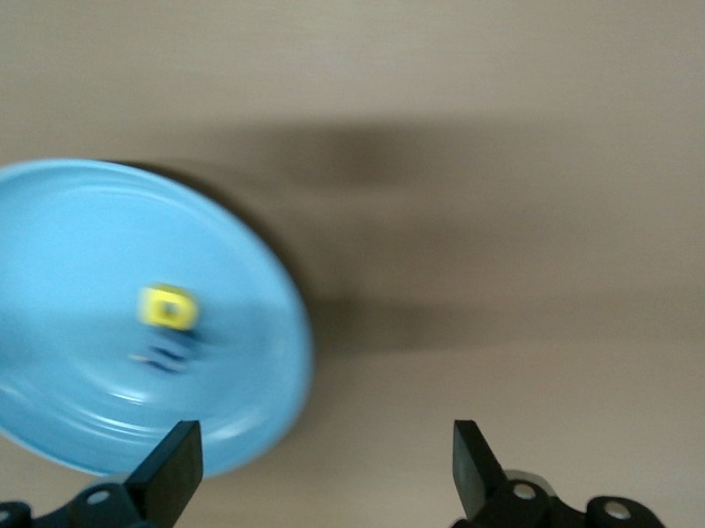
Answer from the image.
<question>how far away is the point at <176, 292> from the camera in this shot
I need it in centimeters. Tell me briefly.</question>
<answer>About 23.3 cm from the camera.</answer>
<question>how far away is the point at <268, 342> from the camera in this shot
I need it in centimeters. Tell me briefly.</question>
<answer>The depth is 24.3 cm.</answer>
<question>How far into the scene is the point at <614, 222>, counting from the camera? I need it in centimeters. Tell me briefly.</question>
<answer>Its depth is about 22.5 cm.</answer>
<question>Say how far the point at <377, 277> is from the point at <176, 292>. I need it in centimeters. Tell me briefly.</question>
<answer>Looks like 11.0 cm.</answer>
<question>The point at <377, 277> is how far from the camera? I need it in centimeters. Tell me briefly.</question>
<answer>The camera is 23.9 cm from the point at <377, 277>.</answer>
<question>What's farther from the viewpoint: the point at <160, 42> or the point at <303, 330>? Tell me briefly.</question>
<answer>I think the point at <303, 330>.</answer>
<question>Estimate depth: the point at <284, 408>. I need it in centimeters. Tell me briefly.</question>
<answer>Approximately 25.3 cm.</answer>
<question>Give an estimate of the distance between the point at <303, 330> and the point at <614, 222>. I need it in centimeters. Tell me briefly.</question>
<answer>Close to 18.1 cm.</answer>
